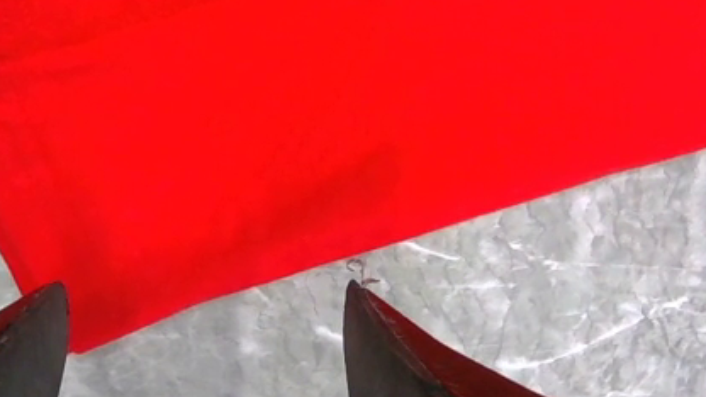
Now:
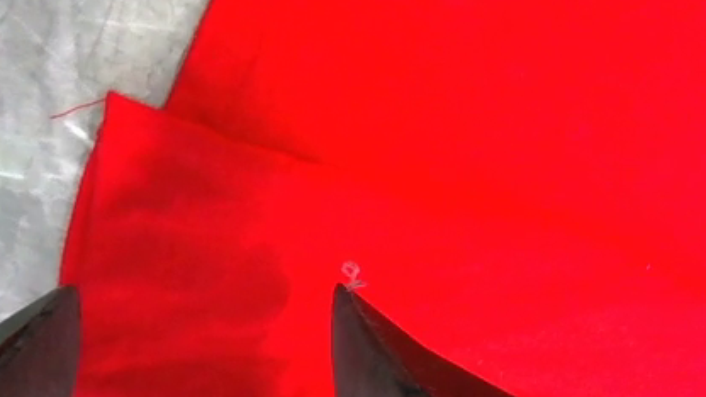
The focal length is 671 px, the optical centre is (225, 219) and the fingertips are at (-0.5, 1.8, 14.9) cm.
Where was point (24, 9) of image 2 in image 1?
out of view
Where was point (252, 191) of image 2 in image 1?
[87, 83]
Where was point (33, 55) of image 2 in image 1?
out of view
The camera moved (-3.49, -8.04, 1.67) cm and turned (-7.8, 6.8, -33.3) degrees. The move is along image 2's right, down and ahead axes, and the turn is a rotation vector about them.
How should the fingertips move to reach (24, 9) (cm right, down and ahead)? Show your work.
Same point in image 1: out of view, so can't triangulate
Depth ≈ 14.2 cm
Right of the camera = (x - centre x) · depth / focal length = (24 - 225) · 14.2 / 671 = -4.3 cm
Down from the camera = (y - centre y) · depth / focal length = (9 - 219) · 14.2 / 671 = -4.4 cm
From the fingertips = (right, down, depth) - fingertips = (-4.3, -4.4, 14.2) - (-0.5, 1.8, 14.9) = (-3.8, -6.2, -0.7) cm
Would closing now pinch that exact spot? no
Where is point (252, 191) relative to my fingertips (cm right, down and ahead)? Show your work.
Same point in image 1: (87, 83)
Lens distortion: small
Without the rotation = (87, 83) rotated by (7.8, -6.8, 33.3) degrees = (131, -97)
Parallax in y = -97 - 191 = -288 px
Pixels from centre = -97 - 219 = -316 px
Depth = (focal length · move down - pixels from centre · move ahead) / parallax = (671 · (-8.04) - (-316) · 1.67) / (-288) = (-5394.84 - (-527.72)) / (-288) = -4867.12 / (-288) = 16.9 cm
Right of the camera = (x - centre x) · depth / focal length = (252 - 225) · 16.9 / 671 = 0.7 cm
Down from the camera = (y - centre y) · depth / focal length = (191 - 219) · 16.9 / 671 = -0.7 cm
From the fingertips = (right, down, depth) - fingertips = (0.7, -0.7, 16.9) - (-0.5, 1.8, 14.9) = (1.2, -2.5, 2.0) cm
Would closing now pinch that exact spot? no
